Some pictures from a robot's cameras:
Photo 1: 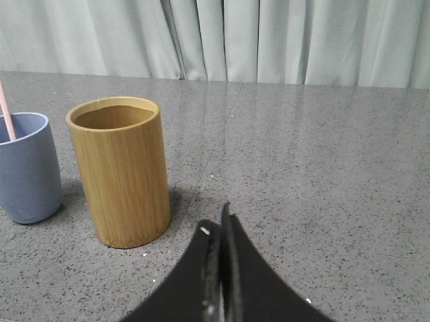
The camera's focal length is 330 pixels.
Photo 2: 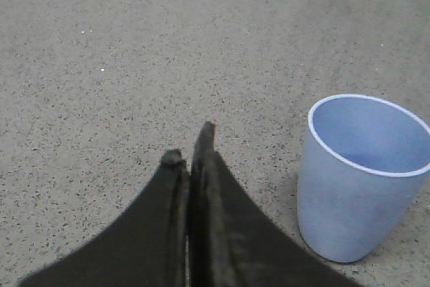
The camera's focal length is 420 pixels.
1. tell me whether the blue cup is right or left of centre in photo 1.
left
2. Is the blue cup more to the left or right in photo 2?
right
